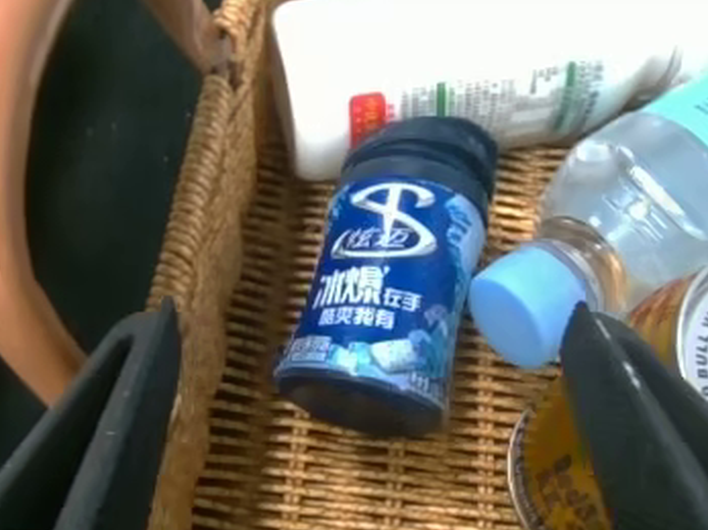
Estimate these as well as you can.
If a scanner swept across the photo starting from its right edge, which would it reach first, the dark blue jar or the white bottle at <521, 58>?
the white bottle
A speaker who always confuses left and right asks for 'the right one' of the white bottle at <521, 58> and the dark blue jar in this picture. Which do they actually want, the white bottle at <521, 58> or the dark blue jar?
the dark blue jar
